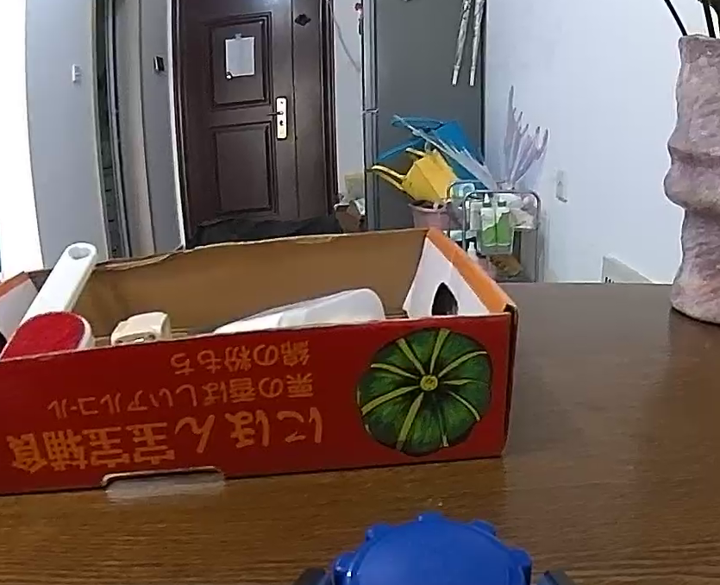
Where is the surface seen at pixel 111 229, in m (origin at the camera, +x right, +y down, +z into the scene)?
(-1.448, -0.415, 3.570)

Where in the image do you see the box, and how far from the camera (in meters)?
(193, 415), 0.273 meters

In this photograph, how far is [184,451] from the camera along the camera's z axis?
27.7 centimetres

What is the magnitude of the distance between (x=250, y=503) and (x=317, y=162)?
4.61 metres

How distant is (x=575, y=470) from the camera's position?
10.80 inches

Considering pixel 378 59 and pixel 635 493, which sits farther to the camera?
pixel 378 59

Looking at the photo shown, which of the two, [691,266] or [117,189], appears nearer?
[691,266]

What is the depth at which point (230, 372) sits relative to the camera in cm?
26.7

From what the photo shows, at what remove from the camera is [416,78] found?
9.674 feet

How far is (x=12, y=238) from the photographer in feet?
8.48

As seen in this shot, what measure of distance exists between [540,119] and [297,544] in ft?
6.63

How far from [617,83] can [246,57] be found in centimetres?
371.5

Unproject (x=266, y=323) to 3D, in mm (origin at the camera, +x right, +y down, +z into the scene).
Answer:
(-49, 16, 336)

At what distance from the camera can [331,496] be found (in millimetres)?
266

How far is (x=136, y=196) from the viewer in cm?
395.4

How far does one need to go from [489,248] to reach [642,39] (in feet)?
2.96

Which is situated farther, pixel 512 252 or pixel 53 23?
pixel 53 23

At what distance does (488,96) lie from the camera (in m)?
2.85
